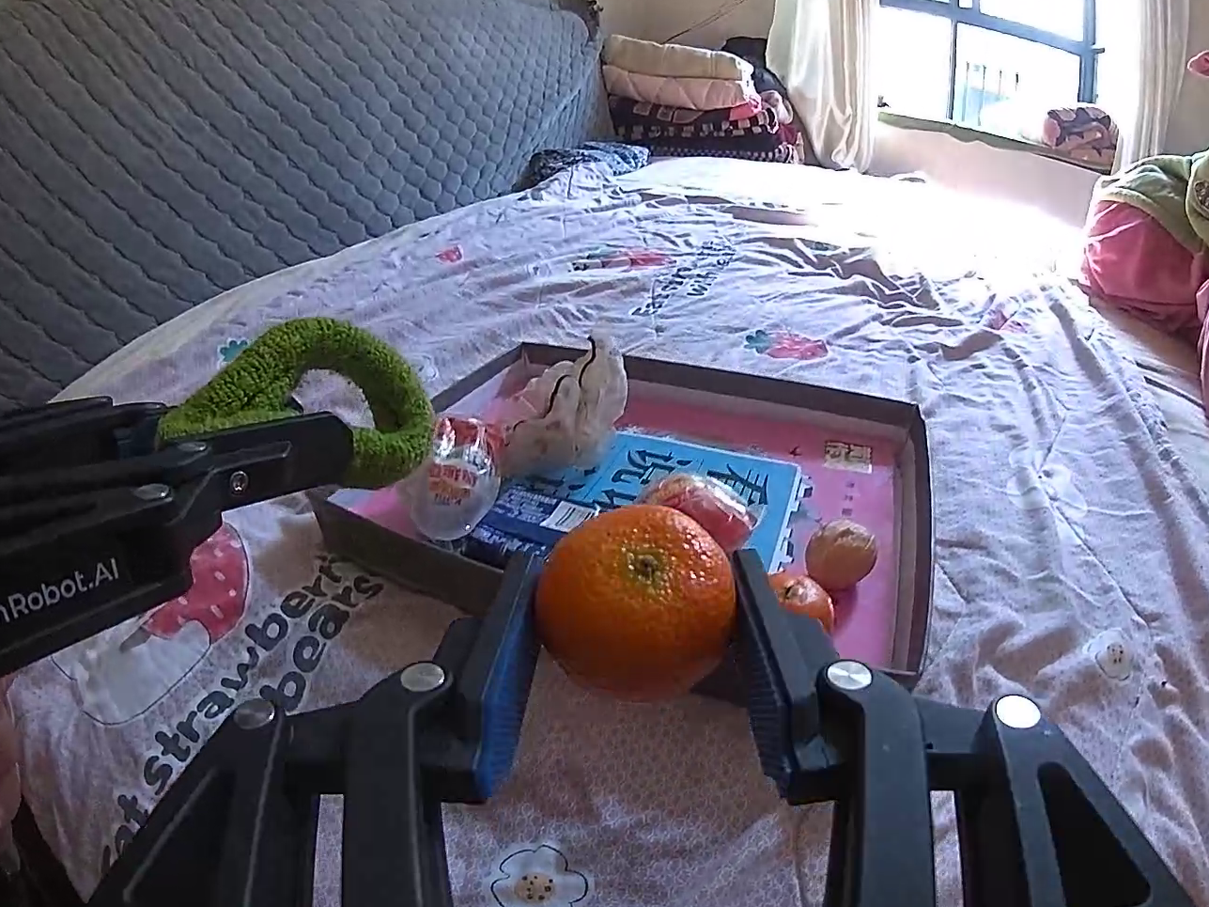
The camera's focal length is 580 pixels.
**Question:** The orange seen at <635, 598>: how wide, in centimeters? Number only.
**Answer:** 3.7

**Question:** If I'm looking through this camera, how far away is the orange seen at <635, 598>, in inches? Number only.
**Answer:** 3.8

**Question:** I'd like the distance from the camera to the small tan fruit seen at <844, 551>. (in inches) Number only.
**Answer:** 9.3

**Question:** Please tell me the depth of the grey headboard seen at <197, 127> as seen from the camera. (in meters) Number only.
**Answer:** 0.558

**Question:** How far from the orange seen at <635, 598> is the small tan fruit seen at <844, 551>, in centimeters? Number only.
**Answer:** 16.9

